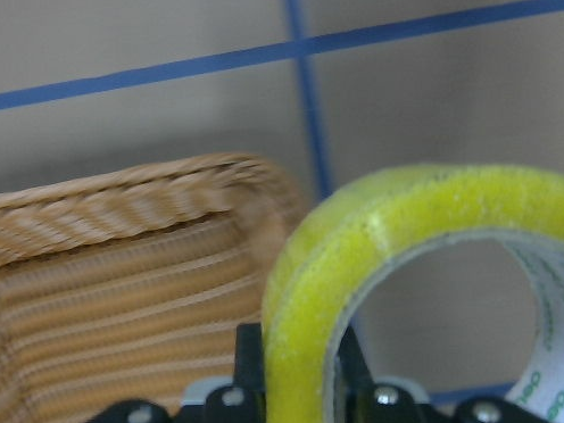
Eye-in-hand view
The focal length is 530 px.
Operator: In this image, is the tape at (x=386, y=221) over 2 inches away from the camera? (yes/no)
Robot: Yes
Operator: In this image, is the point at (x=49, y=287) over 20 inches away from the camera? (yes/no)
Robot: No
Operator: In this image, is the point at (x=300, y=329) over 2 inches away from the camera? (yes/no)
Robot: Yes
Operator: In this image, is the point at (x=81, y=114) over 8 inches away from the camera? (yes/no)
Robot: Yes
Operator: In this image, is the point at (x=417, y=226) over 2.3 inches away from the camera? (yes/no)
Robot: Yes
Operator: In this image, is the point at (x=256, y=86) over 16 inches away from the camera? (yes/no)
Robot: No
